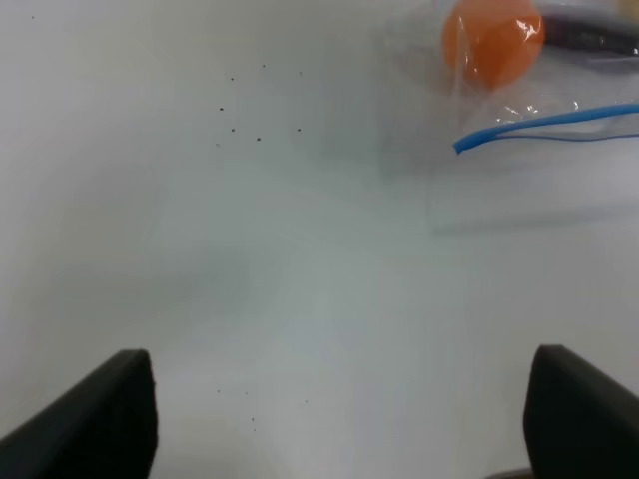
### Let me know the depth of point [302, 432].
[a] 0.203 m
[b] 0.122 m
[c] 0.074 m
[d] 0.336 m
d

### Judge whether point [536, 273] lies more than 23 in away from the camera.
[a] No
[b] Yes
a

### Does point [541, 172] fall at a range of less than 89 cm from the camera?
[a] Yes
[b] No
a

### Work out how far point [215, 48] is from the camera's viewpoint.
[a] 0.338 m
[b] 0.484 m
b

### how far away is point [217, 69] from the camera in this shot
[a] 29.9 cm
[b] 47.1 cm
b

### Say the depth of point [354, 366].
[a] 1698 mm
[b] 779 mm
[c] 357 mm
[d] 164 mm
c

